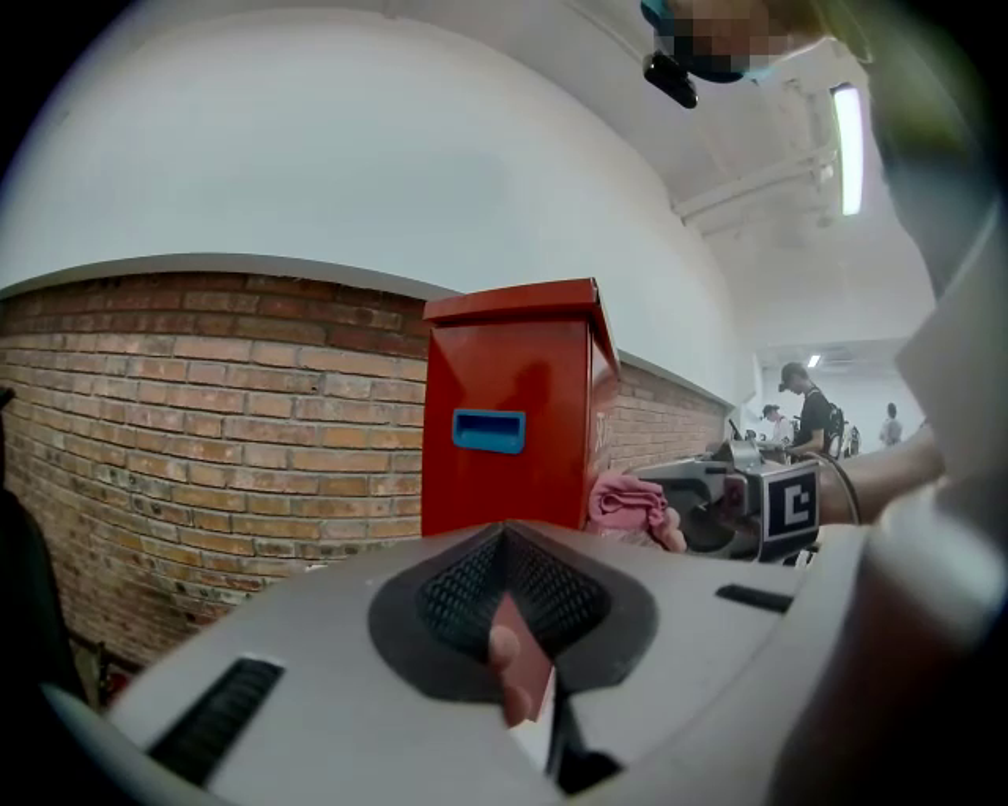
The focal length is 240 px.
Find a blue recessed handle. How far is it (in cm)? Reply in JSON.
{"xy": [498, 432], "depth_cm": 21.8}
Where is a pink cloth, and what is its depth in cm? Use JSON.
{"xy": [621, 502], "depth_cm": 20.4}
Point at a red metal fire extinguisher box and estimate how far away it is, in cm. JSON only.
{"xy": [523, 367], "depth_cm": 20.7}
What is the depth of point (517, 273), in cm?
57.2
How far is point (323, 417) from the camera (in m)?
0.479
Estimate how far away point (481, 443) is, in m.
0.222
